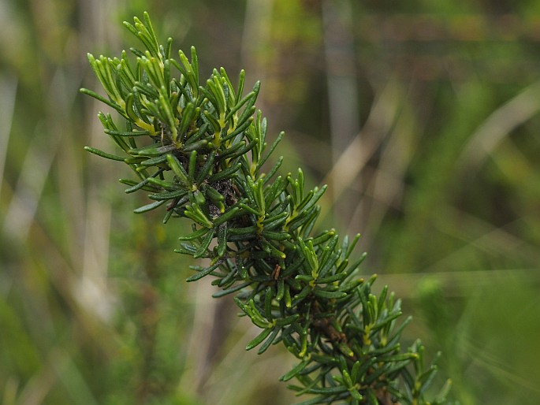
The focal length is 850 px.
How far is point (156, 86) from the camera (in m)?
0.19
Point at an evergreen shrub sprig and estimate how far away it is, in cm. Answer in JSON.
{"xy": [255, 224], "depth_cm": 19.8}
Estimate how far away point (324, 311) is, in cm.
21.2
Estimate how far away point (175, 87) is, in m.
0.20
